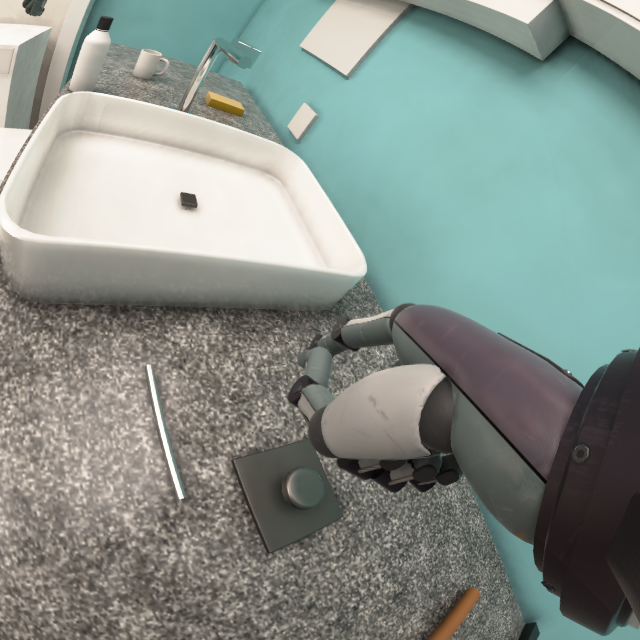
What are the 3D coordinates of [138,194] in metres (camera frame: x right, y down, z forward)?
(-0.263, -0.182, 0.386)

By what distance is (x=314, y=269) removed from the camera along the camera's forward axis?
394 mm

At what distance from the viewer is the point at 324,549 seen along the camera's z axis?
27.3cm

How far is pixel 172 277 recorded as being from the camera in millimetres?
299

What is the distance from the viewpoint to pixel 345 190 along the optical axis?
0.740m

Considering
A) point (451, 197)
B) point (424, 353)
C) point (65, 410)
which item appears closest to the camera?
point (424, 353)

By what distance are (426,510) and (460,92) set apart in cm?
76.6

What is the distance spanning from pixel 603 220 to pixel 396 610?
613mm

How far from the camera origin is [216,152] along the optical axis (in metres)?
0.555

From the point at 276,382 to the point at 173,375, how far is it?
0.124 meters

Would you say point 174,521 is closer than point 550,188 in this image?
Yes

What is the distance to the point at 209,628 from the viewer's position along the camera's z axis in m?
0.165

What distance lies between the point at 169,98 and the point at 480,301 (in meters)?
0.915

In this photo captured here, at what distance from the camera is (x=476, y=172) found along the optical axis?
1.631 feet

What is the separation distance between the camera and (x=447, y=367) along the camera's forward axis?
8.2cm

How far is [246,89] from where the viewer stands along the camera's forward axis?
1.177 meters

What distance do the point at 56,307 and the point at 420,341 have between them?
1.104 ft

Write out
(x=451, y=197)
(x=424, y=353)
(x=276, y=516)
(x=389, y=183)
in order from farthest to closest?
(x=389, y=183) > (x=451, y=197) > (x=276, y=516) > (x=424, y=353)

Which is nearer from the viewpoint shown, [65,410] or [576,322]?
[65,410]

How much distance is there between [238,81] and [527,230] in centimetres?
138.5

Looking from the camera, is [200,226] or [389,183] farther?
[389,183]

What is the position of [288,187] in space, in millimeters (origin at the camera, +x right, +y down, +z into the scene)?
(-68, -286, 645)

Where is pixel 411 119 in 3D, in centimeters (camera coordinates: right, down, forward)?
(20.3, -44.5, 59.1)
